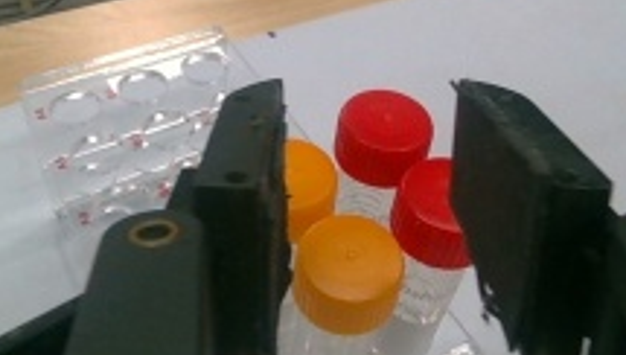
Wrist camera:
depth reading for pixel (347, 298): 12 cm
pixel (77, 176) camera depth: 19 cm
pixel (347, 298) / pixel (77, 176) distance: 11 cm
distance from camera to pixel (394, 82): 34 cm
